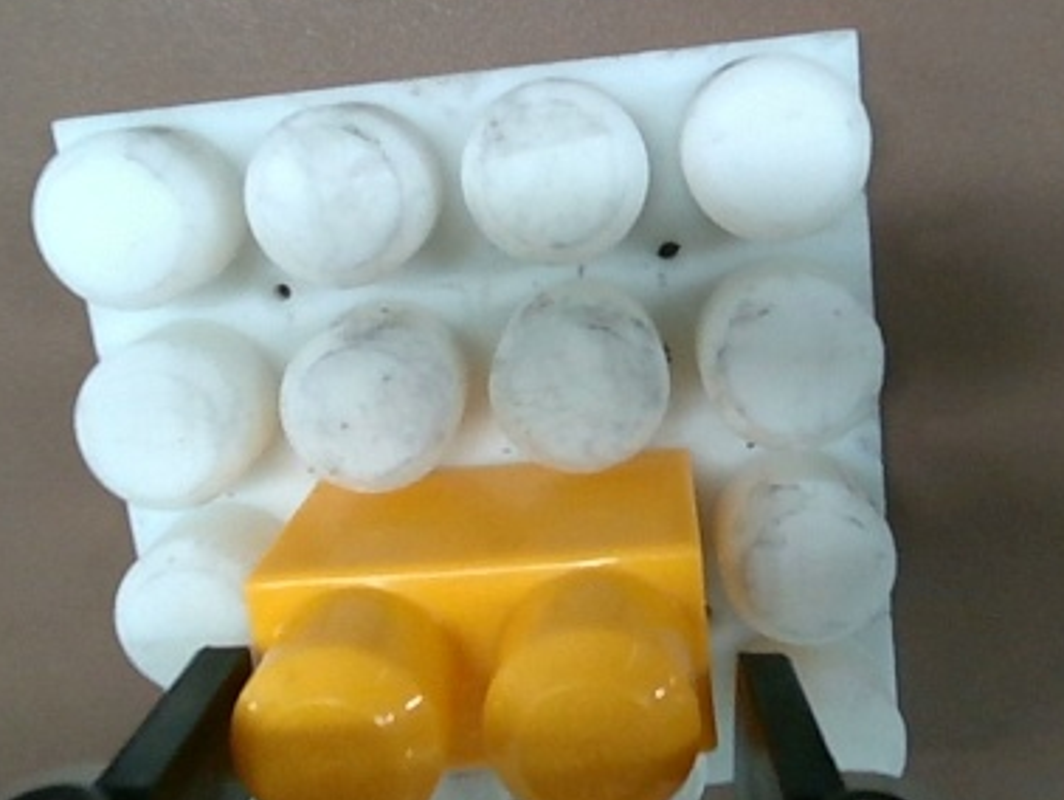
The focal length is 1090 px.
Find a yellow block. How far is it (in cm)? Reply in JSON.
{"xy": [502, 618], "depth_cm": 14.5}
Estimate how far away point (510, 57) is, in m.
0.176
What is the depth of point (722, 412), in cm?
16.8
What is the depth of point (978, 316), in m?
0.181
